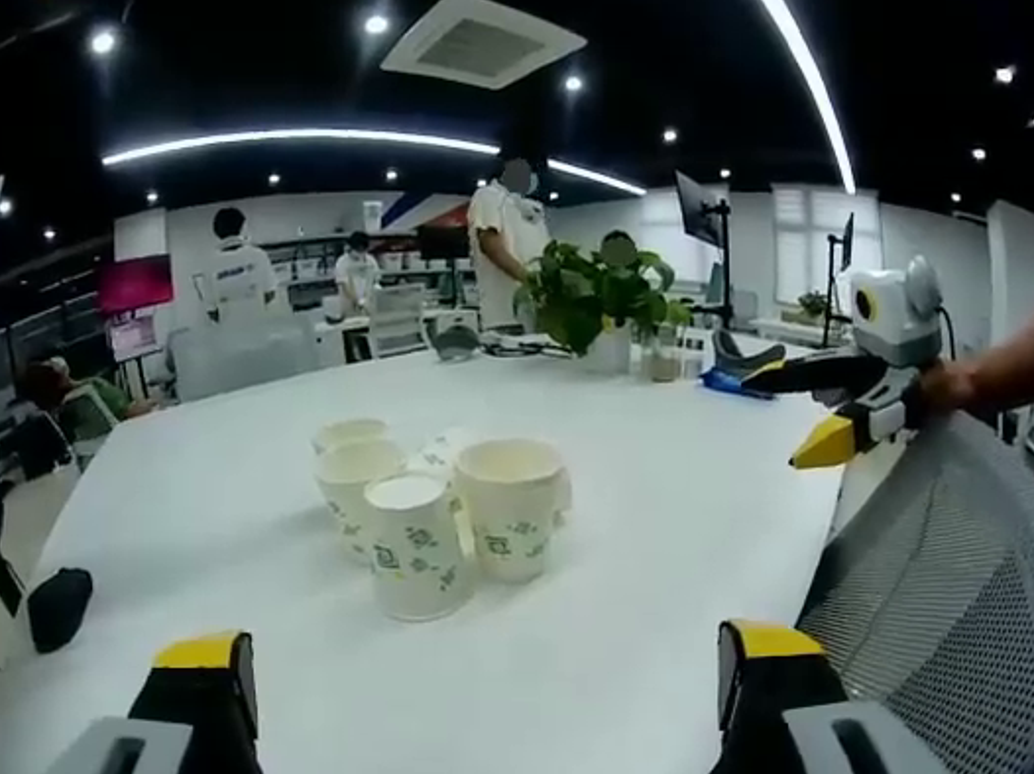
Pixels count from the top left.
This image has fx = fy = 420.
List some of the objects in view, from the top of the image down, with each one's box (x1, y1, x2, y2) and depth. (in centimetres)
1. black computer monitor: [674, 171, 723, 248], 178.9 cm
2. black computer monitor: [417, 226, 470, 259], 397.5 cm
3. green potted plant: [517, 236, 674, 371], 80.0 cm
4. green potted plant: [796, 291, 828, 324], 298.3 cm
5. glass jar: [649, 322, 680, 383], 82.8 cm
6. blue object: [702, 367, 775, 401], 75.5 cm
7. white paper cup: [313, 418, 387, 456], 37.4 cm
8. white paper cup: [316, 440, 405, 564], 28.7 cm
9. white paper cup: [456, 440, 570, 581], 25.6 cm
10. white paper cup: [364, 473, 474, 621], 24.8 cm

